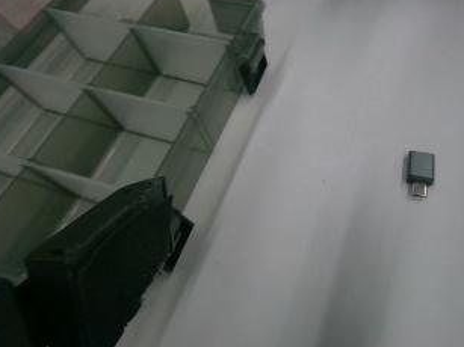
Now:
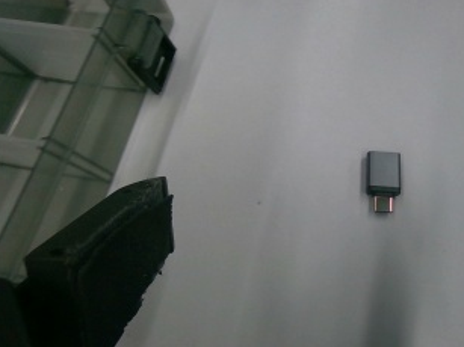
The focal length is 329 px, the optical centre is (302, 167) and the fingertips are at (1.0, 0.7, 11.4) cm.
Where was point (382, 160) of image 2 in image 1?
[420, 157]
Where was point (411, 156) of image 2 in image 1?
[442, 157]
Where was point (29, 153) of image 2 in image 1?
[176, 117]
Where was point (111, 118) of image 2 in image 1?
[214, 110]
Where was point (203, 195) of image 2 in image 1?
[280, 171]
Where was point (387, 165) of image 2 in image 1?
[424, 161]
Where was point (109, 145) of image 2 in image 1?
[212, 130]
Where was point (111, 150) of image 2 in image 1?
[216, 131]
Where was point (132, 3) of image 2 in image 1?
[249, 28]
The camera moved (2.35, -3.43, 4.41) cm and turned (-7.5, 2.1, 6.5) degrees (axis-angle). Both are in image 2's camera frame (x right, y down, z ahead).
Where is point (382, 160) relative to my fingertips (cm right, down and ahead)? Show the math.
Same point in image 1: (420, 157)
Lens distortion: small
Corrected for the turn = (420, 157) rotated by (7.5, -2.1, -6.5) degrees = (404, 101)
Shift in y = 101 - 160 = -59 px
Pixels from centre = 101 - 167 = -66 px
Depth = (focal length × move down - pixels from centre × move ahead) / shift = (329 × (-3.43) - (-66) × 4.41) / (-59) = (-1128.47 - (-291.06)) / (-59) = -837.41 / (-59) = 14.2 cm
Right of the camera = (x - centre x) × depth / focal length = (382 - 302) × 14.2 / 329 = 3.5 cm
Down from the camera = (y - centre y) × depth / focal length = (160 - 167) × 14.2 / 329 = -0.3 cm
Offset = (right, down, depth) - fingertips = (3.5, -0.3, 14.2) - (1.0, 0.7, 11.4) = (2.5, -1.0, 2.8) cm
Between the fingers? no
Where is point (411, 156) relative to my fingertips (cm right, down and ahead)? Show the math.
Same point in image 1: (442, 157)
Lens distortion: small
Corrected for the turn = (442, 157) rotated by (7.5, -2.1, -6.5) degrees = (426, 99)
Shift in y = 99 - 156 = -57 px
Pixels from centre = 99 - 167 = -68 px
Depth = (focal length × move down - pixels from centre × move ahead) / shift = (329 × (-3.43) - (-68) × 4.41) / (-57) = (-1128.47 - (-299.88)) / (-57) = -828.59 / (-57) = 14.5 cm
Right of the camera = (x - centre x) × depth / focal length = (411 - 302) × 14.5 / 329 = 4.8 cm
Down from the camera = (y - centre y) × depth / focal length = (156 - 167) × 14.5 / 329 = -0.5 cm
Offset = (right, down, depth) - fingertips = (4.8, -0.5, 14.5) - (1.0, 0.7, 11.4) = (3.8, -1.2, 3.1) cm
Between the fingers? no
